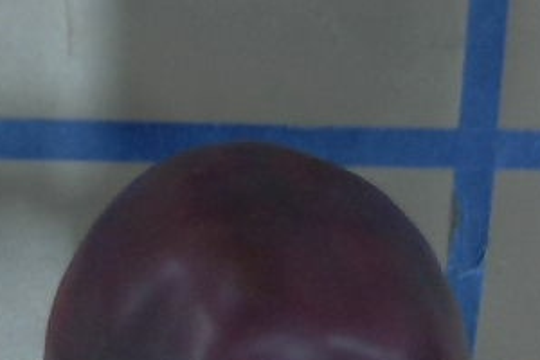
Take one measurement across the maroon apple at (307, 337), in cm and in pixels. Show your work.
Actual size: about 7.0 cm
Edge pixels: (47, 337), (465, 337)
Apparent size = 465 - 47 = 418 px
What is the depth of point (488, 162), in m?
0.206
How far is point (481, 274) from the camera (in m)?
0.212
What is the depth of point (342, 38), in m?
0.197
